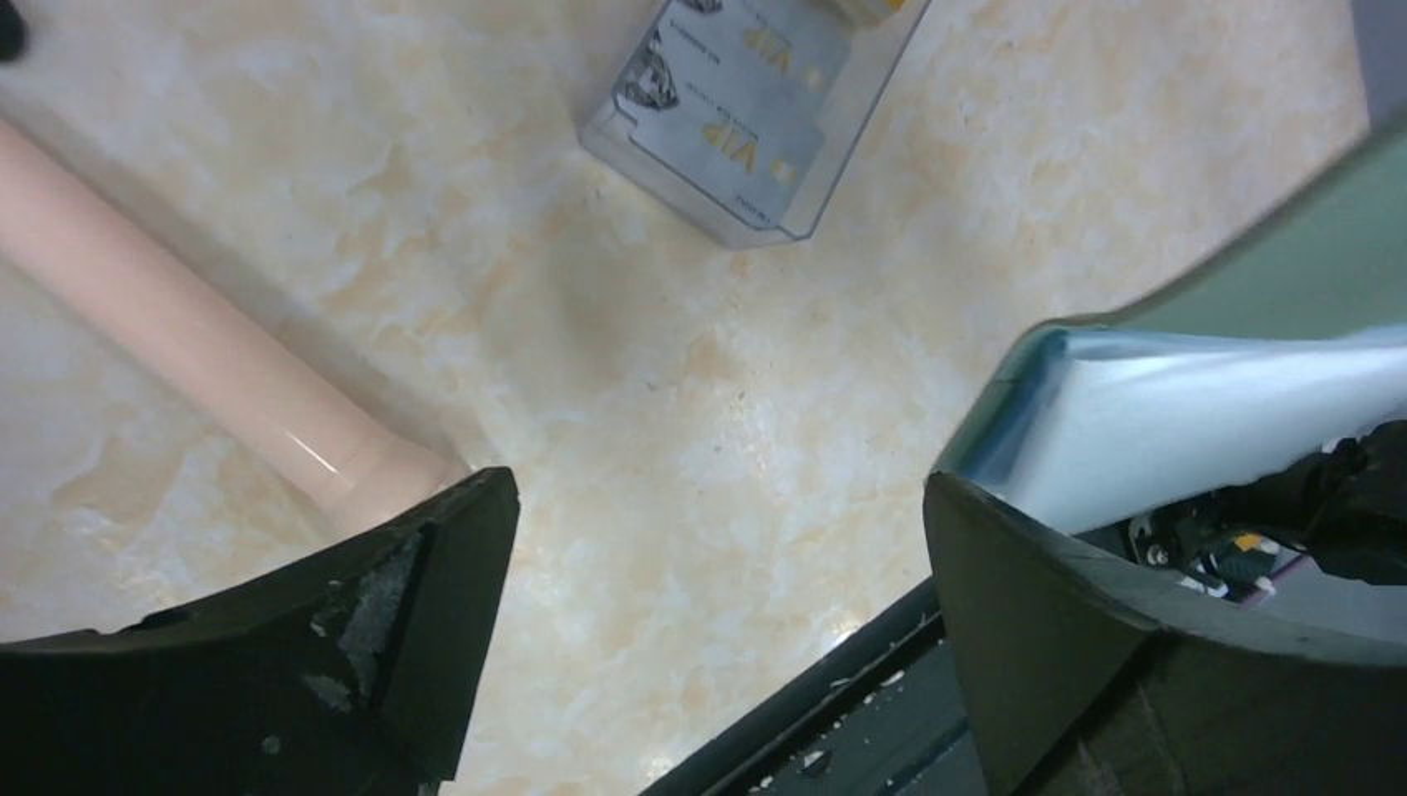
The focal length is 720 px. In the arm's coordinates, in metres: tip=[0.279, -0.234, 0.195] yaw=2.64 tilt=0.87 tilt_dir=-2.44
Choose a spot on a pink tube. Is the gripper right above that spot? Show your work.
Pink tube: pixel (85, 252)
Spot straight below the gripper: (553, 411)
Offset right in the image ≈ -0.153 m
Offset up in the image ≈ 0.060 m
Image right, in the arm's axes = (cos(yaw), sin(yaw)) = (cos(2.64), sin(2.64)) = (-0.877, 0.481)
Image up, in the arm's axes = (-sin(yaw), cos(yaw)) = (-0.481, -0.877)
Move = offset right × image right + offset up × image up = -0.153 × (-0.877, 0.481) + 0.060 × (-0.481, -0.877) = (0.105, -0.126) m
Target = tip + move = (0.279, -0.234) + (0.105, -0.126) = (0.384, -0.360) m
Length of the move = √(0.105² + (-0.126)²) = 0.164 m
Lined up (within 0.02 m)? 0.164 ≥ 0.02, so no
